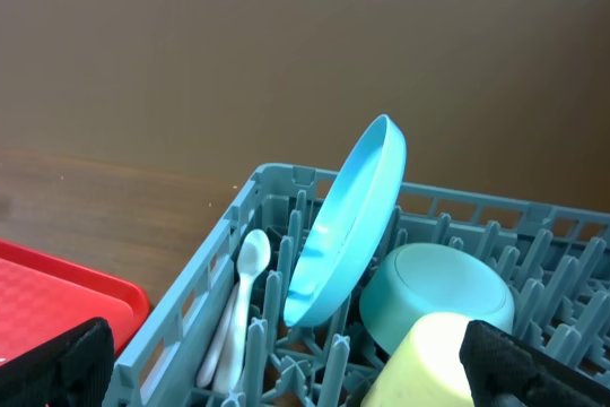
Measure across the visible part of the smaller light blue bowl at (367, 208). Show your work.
True size ≈ 14.9 cm
Opposite edges: (299, 326), (398, 128)
Size in pixels = √((398 - 299)² + (326 - 128)²) = 221 px
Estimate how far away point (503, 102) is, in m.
0.528
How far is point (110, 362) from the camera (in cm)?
9.4
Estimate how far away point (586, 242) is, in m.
0.432
